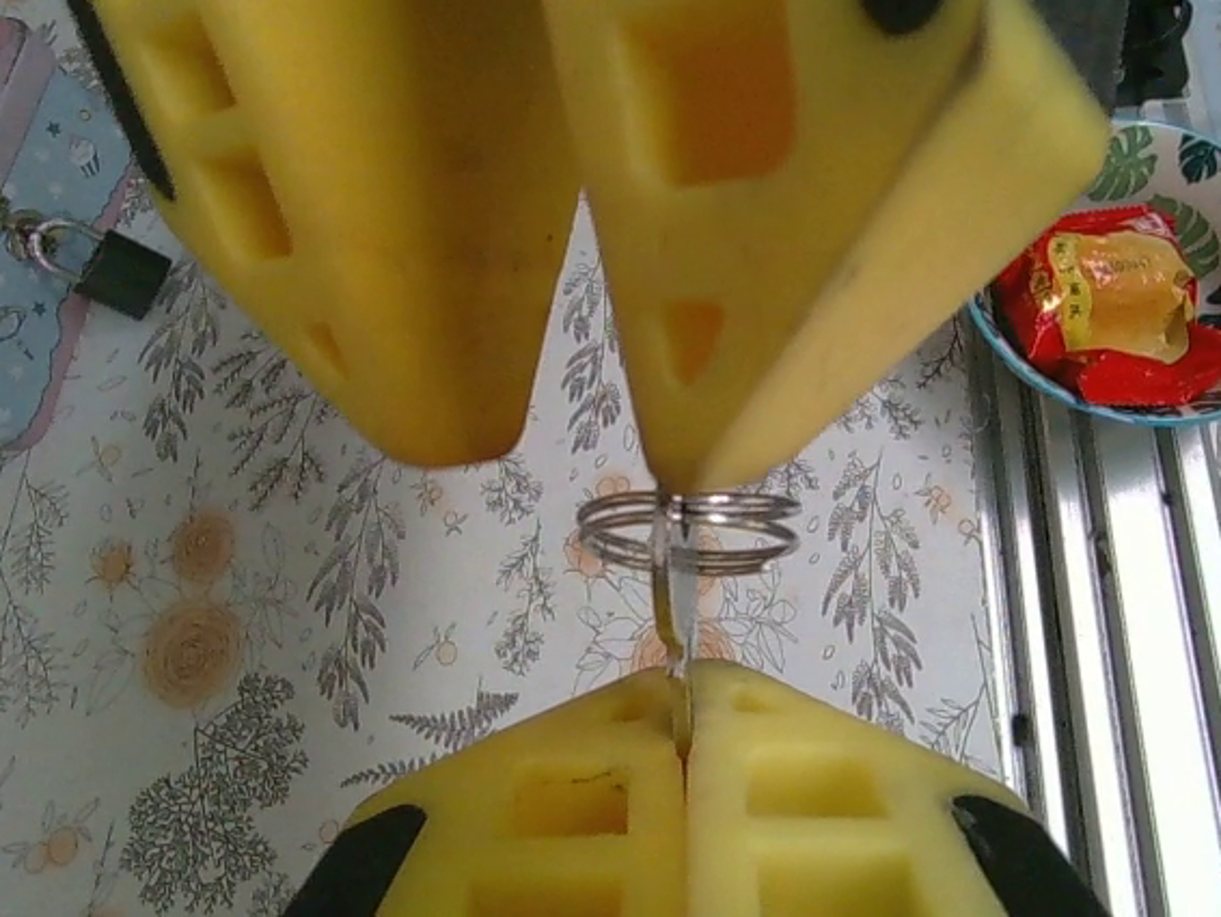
the padlock at <126, 275>, width
about 29 millimetres
